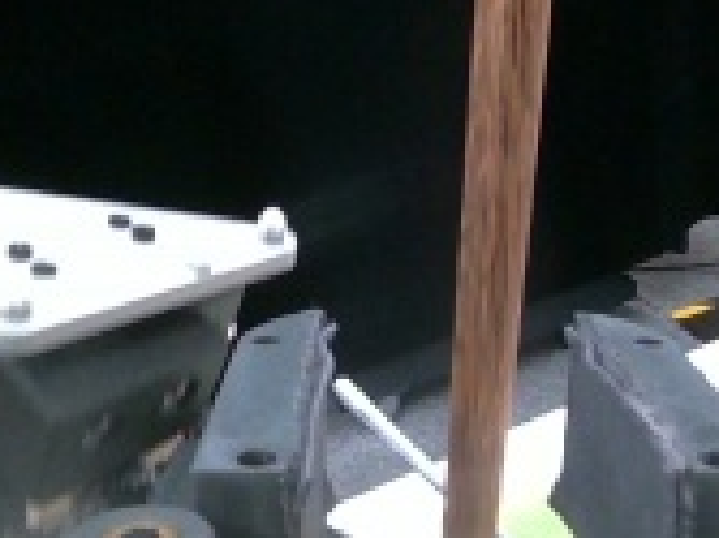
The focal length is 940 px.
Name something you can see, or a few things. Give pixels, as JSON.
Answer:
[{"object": "chopstick", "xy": [488, 294]}]

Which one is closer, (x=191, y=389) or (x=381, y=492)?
(x=191, y=389)

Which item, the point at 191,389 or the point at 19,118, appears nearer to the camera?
the point at 191,389

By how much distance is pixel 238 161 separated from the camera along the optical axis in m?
1.30

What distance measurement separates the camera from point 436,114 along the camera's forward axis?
54.97 inches

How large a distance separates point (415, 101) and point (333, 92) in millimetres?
129

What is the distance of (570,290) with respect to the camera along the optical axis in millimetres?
1652

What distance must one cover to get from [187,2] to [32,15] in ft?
0.62

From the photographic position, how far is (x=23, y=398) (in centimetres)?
16.2

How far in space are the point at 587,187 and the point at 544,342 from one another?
28.7cm

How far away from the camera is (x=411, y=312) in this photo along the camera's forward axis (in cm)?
151.7

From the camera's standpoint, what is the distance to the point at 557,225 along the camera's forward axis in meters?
1.58

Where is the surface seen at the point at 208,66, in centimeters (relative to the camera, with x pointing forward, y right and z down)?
(123.8, -19.5, -26.1)

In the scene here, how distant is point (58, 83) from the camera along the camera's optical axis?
1.17 m

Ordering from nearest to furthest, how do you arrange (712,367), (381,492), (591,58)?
1. (381,492)
2. (712,367)
3. (591,58)

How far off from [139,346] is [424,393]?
1433mm

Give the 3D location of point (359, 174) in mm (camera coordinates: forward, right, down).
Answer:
(1378, 1, -136)

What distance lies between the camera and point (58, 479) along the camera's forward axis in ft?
0.58
